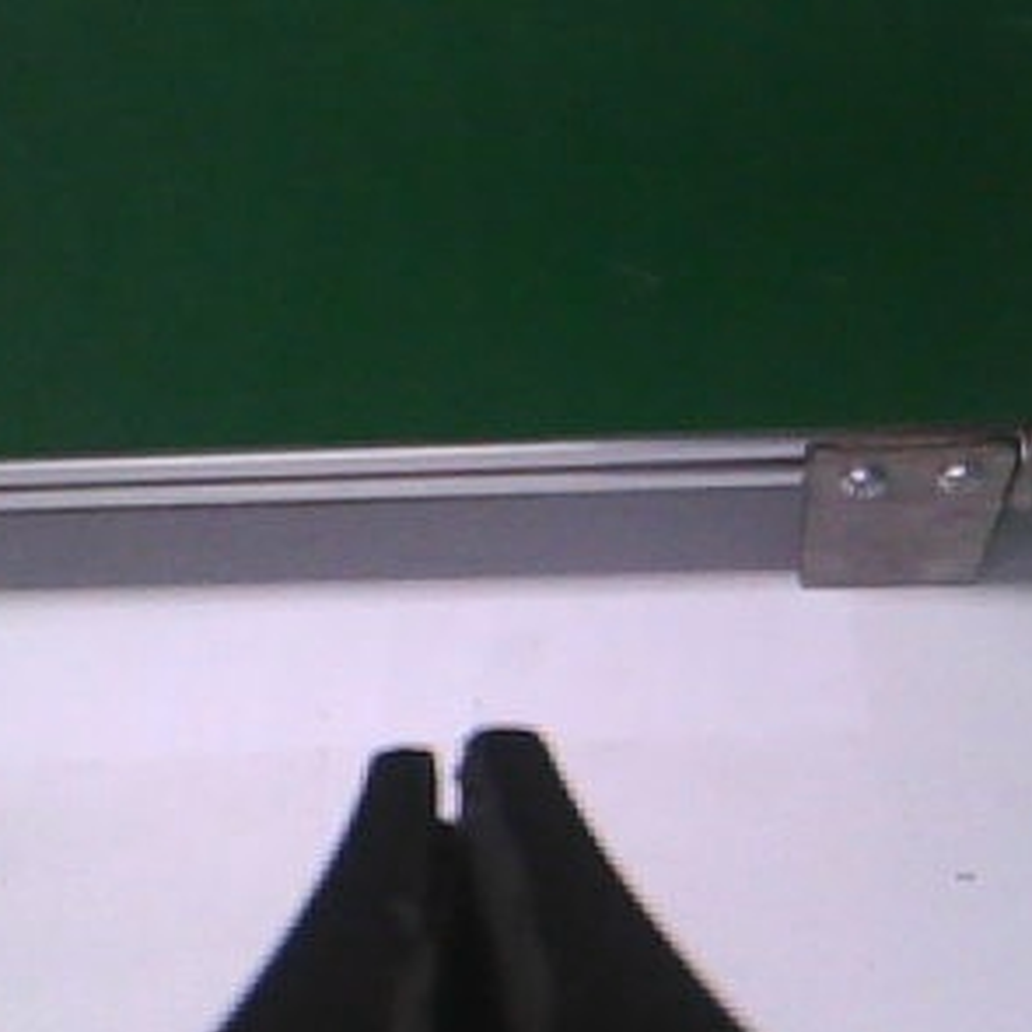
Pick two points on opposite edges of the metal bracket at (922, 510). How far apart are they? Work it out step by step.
Physical size ≈ 3.3 cm
Endpoints: (806, 510), (1002, 510)
Size in the image = 1002 − 806 = 196 px
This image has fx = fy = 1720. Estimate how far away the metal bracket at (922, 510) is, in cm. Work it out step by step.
Distance from the camera = focal length × physical size / size in the image = 1720 × 3.3 / 196 = 29.0 cm
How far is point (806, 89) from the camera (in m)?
0.309
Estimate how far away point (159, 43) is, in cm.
33.3
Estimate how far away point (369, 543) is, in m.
0.361
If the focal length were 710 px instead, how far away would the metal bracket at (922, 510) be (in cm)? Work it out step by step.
Distance from the camera = focal length × physical size / size in the image = 710 × 3.3 / 196 = 12.0 cm
